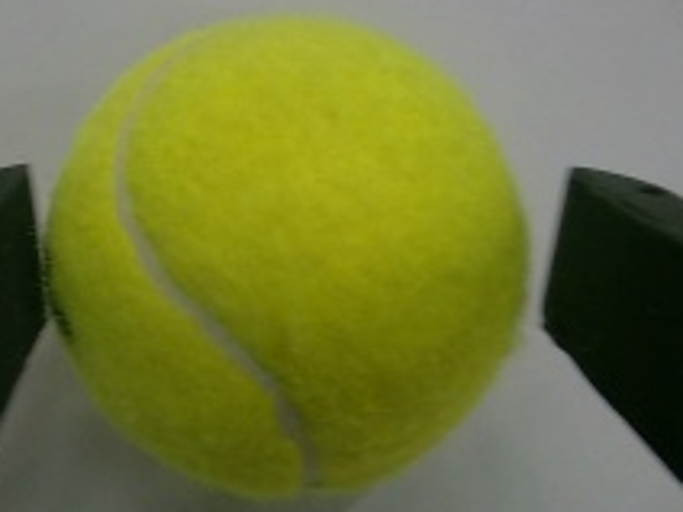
Which object has the greater depth, pixel 101,339 or pixel 607,117?
Options: pixel 101,339 | pixel 607,117
Answer: pixel 607,117
Give me the depth of pixel 655,478.
Options: 31.8 centimetres | 14.7 centimetres
Answer: 14.7 centimetres
Distance, pixel 423,220 to pixel 607,117?
Options: 6.1 centimetres | 10.1 centimetres
Answer: 10.1 centimetres
how far away is pixel 227,59 from the camera in this shot
Options: 9.2 centimetres | 23.8 centimetres | 14.8 centimetres | 38.1 centimetres
Answer: 9.2 centimetres
Tell me the distance between the camera and pixel 146,342.
Options: 8.4 centimetres | 5.6 centimetres
Answer: 8.4 centimetres
How far does pixel 227,59 sit from pixel 146,342?
Options: 2.1 centimetres | 1.2 centimetres | 3.9 centimetres
Answer: 3.9 centimetres
Can you estimate how far pixel 269,220 is from pixel 101,339?
Options: 2.7 centimetres | 8.9 centimetres | 16.2 centimetres | 4.9 centimetres
Answer: 2.7 centimetres
Compute the depth of pixel 269,220 in camera coordinates.
Options: 8.2 centimetres | 37.8 centimetres | 3.8 centimetres | 17.6 centimetres
Answer: 8.2 centimetres
